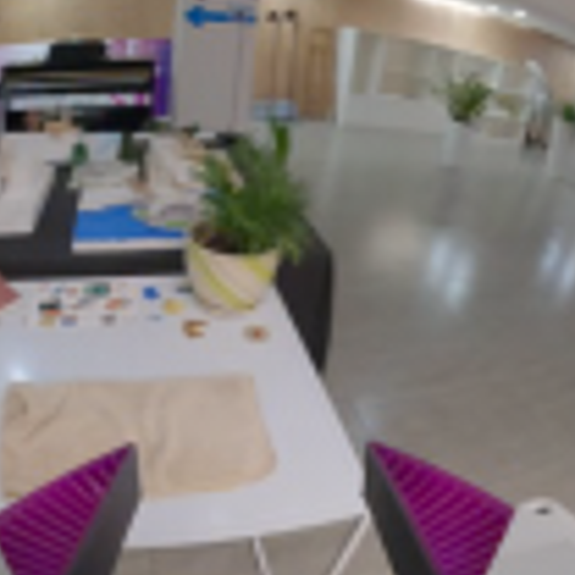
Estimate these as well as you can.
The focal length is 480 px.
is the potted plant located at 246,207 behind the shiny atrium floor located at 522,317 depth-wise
No
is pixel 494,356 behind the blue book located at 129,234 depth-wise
Yes
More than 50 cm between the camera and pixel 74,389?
Yes
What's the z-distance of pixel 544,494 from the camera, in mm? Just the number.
1553
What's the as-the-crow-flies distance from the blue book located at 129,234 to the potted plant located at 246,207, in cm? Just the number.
45.2
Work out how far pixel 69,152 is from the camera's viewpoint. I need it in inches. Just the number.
64.2
